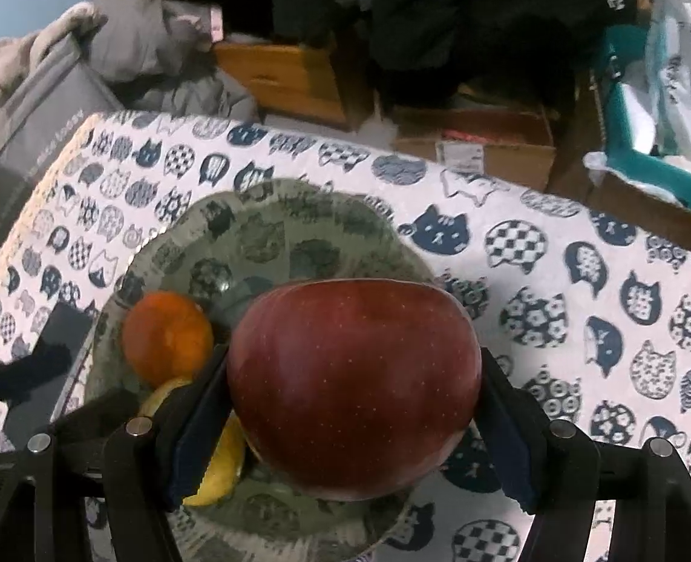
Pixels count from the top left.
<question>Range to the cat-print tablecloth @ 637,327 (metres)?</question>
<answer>0.187</answer>
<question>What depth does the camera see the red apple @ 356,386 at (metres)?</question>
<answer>0.083</answer>
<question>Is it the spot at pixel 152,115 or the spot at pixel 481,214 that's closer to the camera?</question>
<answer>spot at pixel 481,214</answer>
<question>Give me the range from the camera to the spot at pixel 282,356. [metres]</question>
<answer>0.087</answer>
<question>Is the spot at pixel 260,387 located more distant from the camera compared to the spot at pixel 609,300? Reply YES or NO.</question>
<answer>NO</answer>
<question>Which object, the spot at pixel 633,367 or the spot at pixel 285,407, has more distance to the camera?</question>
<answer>spot at pixel 633,367</answer>
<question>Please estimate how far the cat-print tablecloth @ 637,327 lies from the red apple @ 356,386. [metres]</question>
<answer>0.213</answer>
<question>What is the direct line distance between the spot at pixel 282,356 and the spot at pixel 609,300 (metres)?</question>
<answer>0.212</answer>
